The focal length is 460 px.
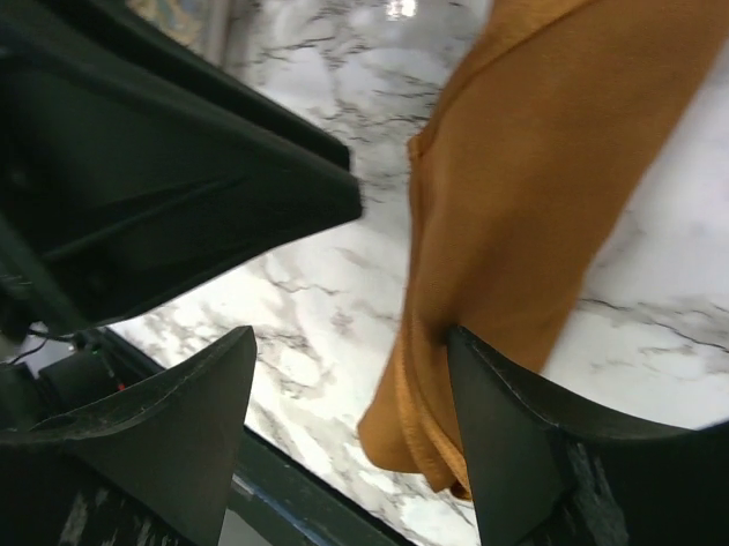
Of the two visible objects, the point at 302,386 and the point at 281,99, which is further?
the point at 302,386

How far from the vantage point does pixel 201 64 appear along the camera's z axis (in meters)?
0.121

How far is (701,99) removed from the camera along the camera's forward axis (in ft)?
0.403

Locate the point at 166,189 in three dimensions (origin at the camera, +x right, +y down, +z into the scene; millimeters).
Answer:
(-48, -20, 111)

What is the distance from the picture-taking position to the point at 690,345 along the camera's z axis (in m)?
0.146

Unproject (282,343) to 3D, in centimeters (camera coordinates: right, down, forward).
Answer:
(-5.2, 4.5, 29.0)

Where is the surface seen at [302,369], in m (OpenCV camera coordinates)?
(-0.040, 0.062, 0.288)

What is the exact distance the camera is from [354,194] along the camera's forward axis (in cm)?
12.8

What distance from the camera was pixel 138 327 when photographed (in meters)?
0.431

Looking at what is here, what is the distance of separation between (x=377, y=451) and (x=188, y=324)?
0.215 meters

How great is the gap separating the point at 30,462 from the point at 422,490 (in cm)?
24.2

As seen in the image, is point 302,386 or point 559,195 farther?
point 302,386

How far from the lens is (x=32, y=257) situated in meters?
0.097

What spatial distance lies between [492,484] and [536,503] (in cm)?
2.6

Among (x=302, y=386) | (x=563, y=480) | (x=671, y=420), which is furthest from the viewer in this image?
(x=302, y=386)

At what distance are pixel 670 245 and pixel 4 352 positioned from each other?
0.182 metres

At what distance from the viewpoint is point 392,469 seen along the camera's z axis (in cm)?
21.2

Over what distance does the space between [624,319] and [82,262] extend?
16.7 cm

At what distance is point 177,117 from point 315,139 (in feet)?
0.158

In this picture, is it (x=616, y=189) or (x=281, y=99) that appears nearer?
(x=616, y=189)

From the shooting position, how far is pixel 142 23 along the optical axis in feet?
0.382

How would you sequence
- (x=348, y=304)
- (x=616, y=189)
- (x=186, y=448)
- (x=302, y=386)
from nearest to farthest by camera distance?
(x=186, y=448) → (x=616, y=189) → (x=348, y=304) → (x=302, y=386)

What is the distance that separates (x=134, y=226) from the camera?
0.370ft
